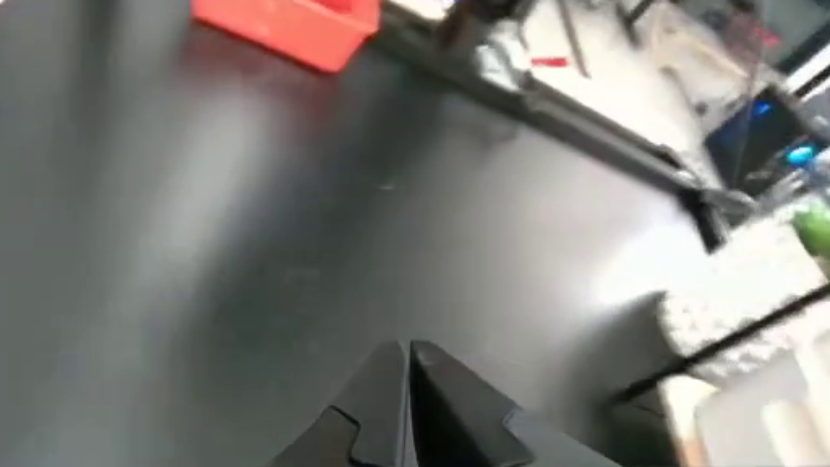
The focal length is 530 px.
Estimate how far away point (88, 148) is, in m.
0.317
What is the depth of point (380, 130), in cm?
45.7
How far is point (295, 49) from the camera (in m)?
0.450
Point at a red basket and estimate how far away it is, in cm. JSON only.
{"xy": [315, 31], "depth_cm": 43.3}
